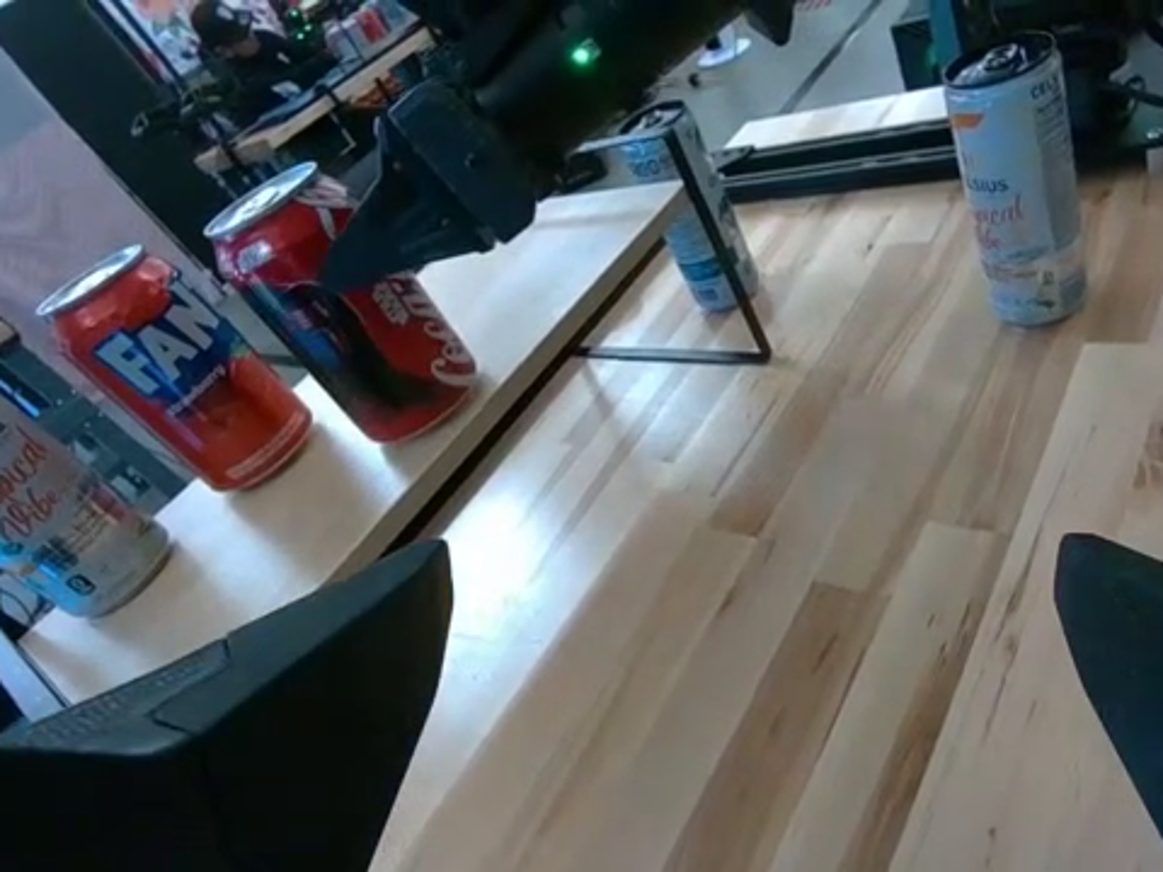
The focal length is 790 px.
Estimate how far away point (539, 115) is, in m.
0.31
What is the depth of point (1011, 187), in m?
0.42
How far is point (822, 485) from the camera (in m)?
0.46
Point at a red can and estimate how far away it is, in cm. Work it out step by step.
Location: (146, 337)
Endpoints: (134, 412), (227, 320)
Size in pixels = √((227 - 134)² + (412 - 320)²) = 131 px
Physical size ≈ 6.1 cm
Depth = focal length × physical size / size in pixels = 790 × 6.1 / 131 = 36.8 cm
